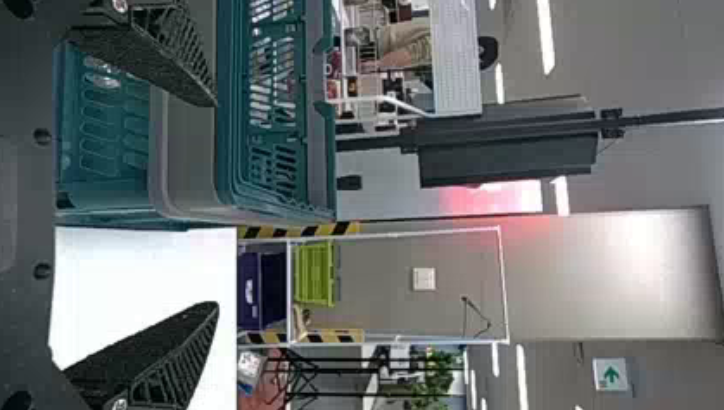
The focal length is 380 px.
Depth ordering question: the spot at (273, 113) in front of the spot at (704, 94) relative to the camera? -> Yep.
Compute the depth of the spot at (505, 327) in camera coordinates. Give it in feet. A rough figure will do. -> That's 7 ft.
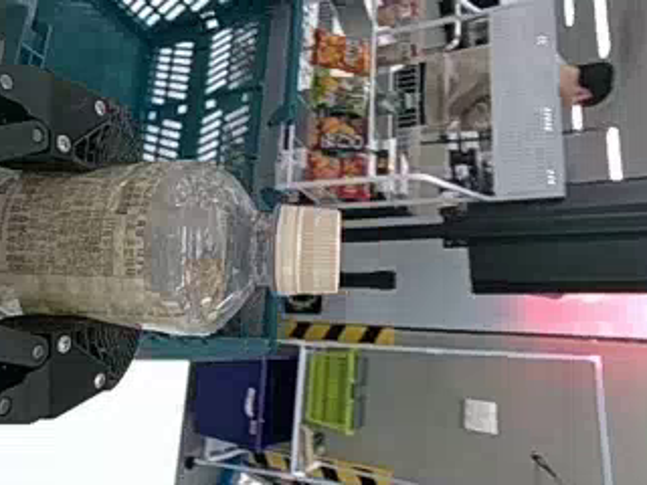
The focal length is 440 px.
Depth ordering question: the spot at (100, 431) in front of the spot at (320, 116) relative to the camera? -> Yep.
Compute the depth of the spot at (395, 237) in camera coordinates. Give it in feet. A rough figure will do. -> That's 5 ft.
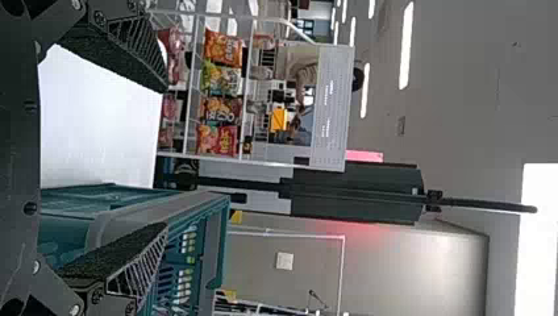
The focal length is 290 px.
Depth ordering question: the spot at (237, 119) in front of the spot at (470, 78) relative to the camera? -> Yep.
Compute the depth of the spot at (412, 113) in camera coordinates. Give it in feet. A rough figure will do. -> That's 12 ft.
